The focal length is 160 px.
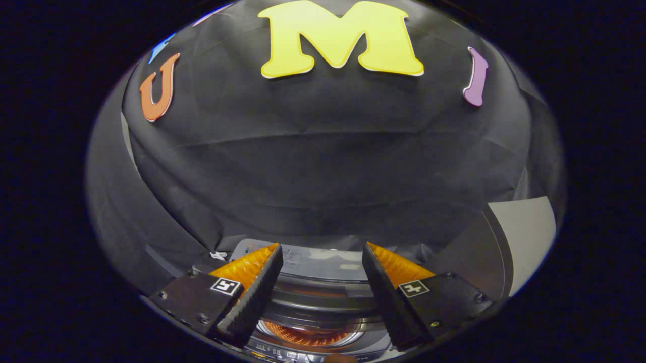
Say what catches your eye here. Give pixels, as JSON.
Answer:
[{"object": "washing machine", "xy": [318, 297]}]

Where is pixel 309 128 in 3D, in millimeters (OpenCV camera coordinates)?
(-32, -112, 273)

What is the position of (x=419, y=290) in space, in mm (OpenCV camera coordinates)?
(51, 68, 58)

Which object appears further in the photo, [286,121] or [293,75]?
[286,121]

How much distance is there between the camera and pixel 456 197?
0.390 meters

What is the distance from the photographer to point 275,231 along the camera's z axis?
473 millimetres

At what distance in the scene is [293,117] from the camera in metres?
0.257

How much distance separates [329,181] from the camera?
1.173ft

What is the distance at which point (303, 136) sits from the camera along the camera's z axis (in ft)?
0.934

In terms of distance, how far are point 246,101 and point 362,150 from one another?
0.246 metres

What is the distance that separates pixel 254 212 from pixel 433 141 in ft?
1.673

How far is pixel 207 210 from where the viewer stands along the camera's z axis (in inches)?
17.94

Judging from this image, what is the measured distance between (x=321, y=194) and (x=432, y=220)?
0.384 m

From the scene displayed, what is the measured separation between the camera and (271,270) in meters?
0.103

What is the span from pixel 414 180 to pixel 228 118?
1.439 feet

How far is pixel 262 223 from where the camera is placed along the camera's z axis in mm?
460

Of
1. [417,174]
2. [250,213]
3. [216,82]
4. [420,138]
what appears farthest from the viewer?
[250,213]

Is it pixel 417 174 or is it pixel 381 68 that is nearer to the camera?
pixel 381 68
